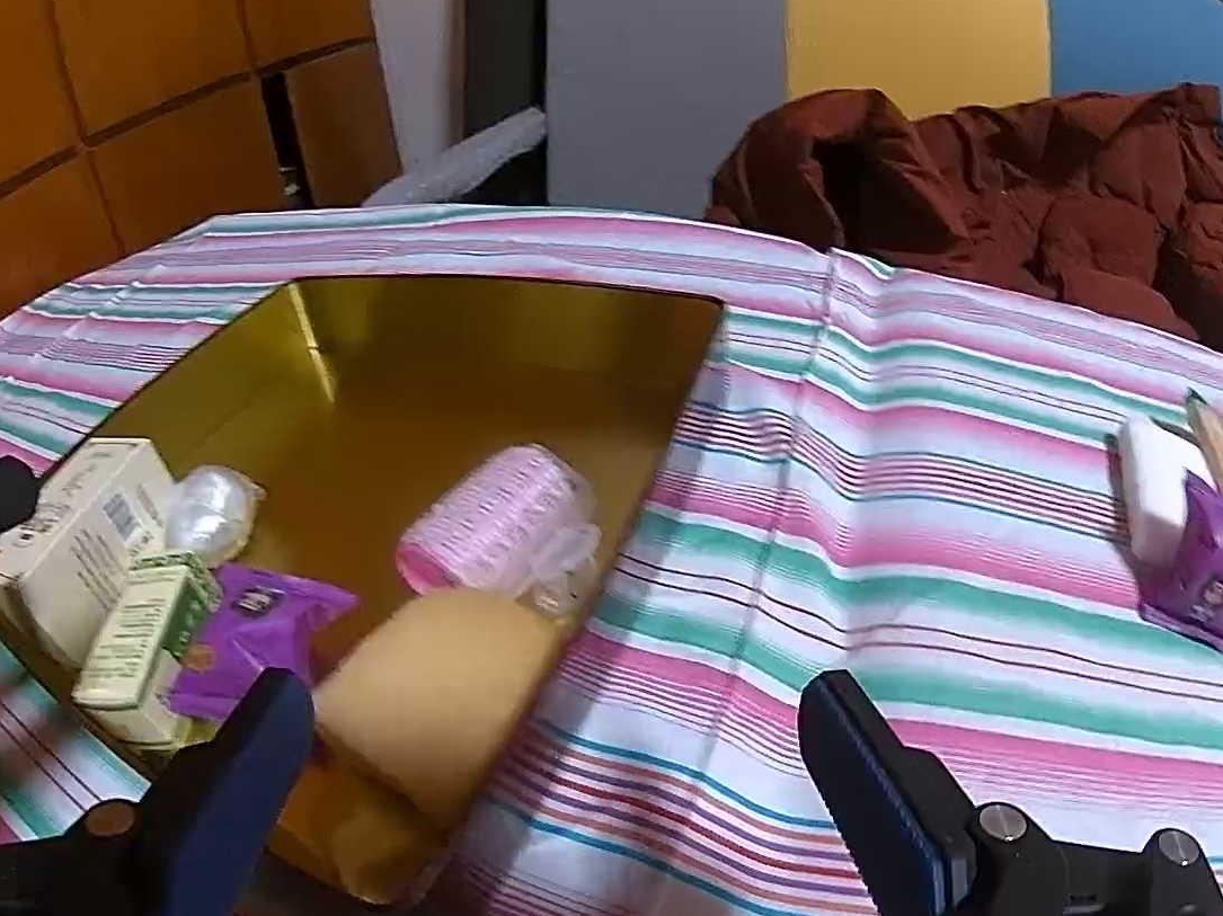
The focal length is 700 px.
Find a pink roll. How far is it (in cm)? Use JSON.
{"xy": [496, 516], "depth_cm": 23.5}
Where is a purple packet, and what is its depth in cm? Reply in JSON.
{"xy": [258, 623], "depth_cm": 19.9}
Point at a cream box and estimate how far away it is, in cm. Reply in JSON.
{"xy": [90, 535], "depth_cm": 24.2}
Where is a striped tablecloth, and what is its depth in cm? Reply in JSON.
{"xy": [783, 709], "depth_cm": 20.6}
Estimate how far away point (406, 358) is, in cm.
39.6
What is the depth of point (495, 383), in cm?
36.2
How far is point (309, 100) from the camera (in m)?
1.10
